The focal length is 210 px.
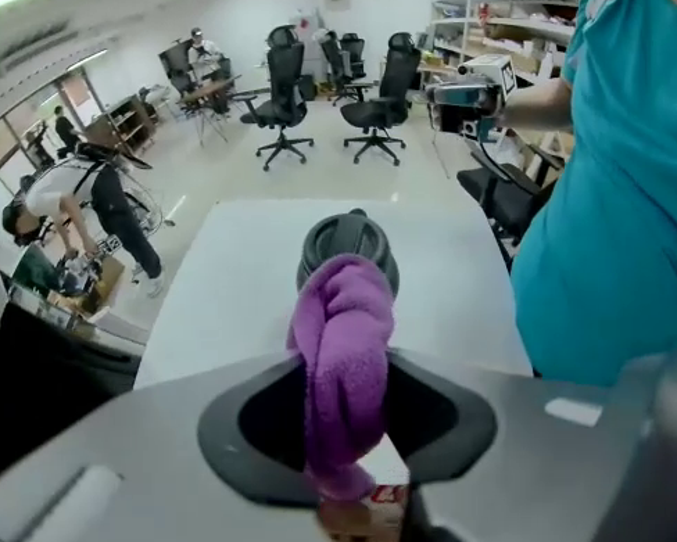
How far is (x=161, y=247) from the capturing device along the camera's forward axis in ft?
5.002

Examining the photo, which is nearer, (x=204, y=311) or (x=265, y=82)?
(x=204, y=311)

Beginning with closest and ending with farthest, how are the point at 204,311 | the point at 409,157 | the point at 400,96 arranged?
1. the point at 204,311
2. the point at 400,96
3. the point at 409,157

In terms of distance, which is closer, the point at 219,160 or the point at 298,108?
the point at 298,108

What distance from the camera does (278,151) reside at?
197.5 cm

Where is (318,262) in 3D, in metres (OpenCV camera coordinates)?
(-0.021, -0.009, 0.217)

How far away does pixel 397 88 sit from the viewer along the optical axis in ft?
4.612

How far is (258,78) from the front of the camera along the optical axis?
3065 millimetres

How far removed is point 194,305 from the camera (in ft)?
1.447

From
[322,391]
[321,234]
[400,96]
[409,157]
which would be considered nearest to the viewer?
[322,391]

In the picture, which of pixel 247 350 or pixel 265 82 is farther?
pixel 265 82

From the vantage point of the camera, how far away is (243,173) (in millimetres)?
1977

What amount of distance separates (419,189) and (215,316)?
1.820 metres

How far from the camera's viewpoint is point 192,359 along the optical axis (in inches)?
14.90

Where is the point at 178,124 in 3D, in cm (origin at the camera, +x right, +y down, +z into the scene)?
(-351.2, -310.3, 321.4)

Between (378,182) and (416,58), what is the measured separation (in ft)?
3.822

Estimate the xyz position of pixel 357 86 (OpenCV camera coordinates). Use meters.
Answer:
(0.197, -1.856, 1.650)

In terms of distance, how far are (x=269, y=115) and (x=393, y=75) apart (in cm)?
119.6

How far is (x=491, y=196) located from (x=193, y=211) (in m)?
2.346

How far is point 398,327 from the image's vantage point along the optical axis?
1.299ft

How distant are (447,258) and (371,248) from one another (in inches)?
12.66

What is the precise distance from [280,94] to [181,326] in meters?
1.928

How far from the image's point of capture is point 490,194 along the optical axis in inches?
33.47
